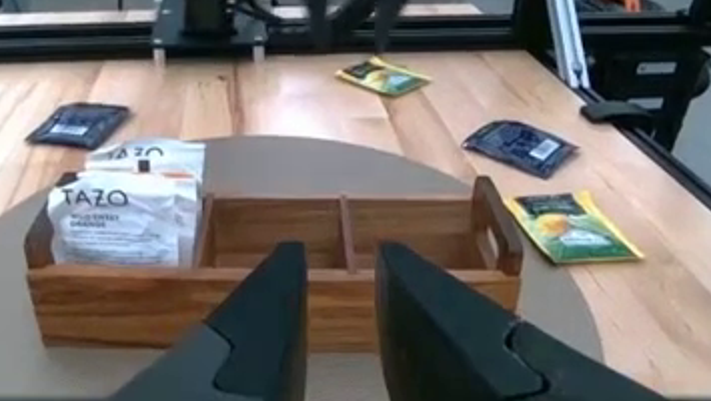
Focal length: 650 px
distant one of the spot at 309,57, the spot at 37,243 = spot at 309,57
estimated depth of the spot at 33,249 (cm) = 30.4
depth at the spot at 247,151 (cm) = 51.8
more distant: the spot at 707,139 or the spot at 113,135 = spot at 707,139
